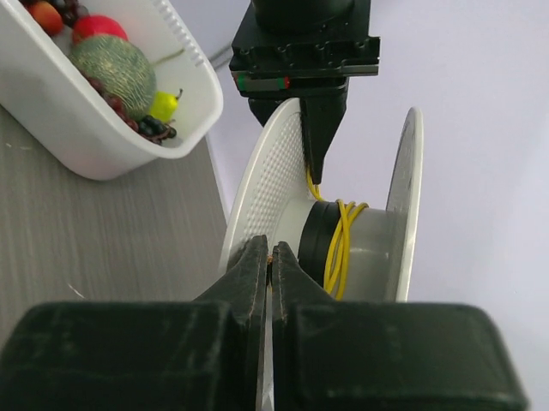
[request] how far is the surface at <323, 238> from the surface at <75, 32> in real life
Measure in cm.
[reply] That's roughly 50.7 centimetres.
[request] Tell me how far into the scene the surface at <437, 66> sits, measured from the camera. Measure in cm.
[reply] 56.8 centimetres, roughly.
[request] I want to know how far the surface at <75, 32> is from the camera. Measure in cm.
[reply] The surface at <75, 32> sits about 48.4 centimetres away.
[request] In terms of distance from the camera, by what margin does the surface at <283, 17> exceed the surface at <338, 361>? Measure in cm.
[reply] About 13.8 centimetres.
[request] Depth check: which is nearer the camera, the surface at <274, 104> or the surface at <508, 181>?
[reply] That's the surface at <274, 104>.
